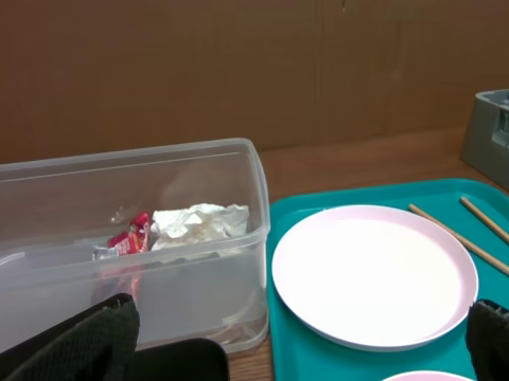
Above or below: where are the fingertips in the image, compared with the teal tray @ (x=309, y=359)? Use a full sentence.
The fingertips appear above the teal tray @ (x=309, y=359) in the image.
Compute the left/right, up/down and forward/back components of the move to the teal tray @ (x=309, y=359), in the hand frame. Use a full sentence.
Relative to the jaws and in their own frame, the teal tray is 4 millimetres to the right, 161 millimetres down and 110 millimetres forward.
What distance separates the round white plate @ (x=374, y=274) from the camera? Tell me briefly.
The depth of the round white plate @ (x=374, y=274) is 335 millimetres.
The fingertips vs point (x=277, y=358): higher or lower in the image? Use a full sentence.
In the image, the fingertips appear higher than point (x=277, y=358).
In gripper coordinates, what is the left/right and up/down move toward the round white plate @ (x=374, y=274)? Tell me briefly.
Move 68 millimetres to the right and 148 millimetres down.
